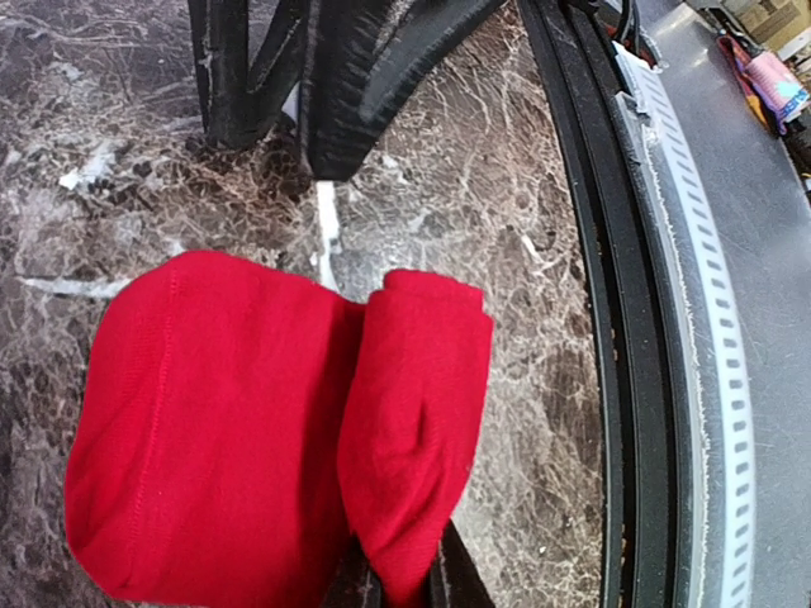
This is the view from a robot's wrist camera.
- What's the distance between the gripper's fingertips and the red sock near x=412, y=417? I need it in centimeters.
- 3.2 centimeters
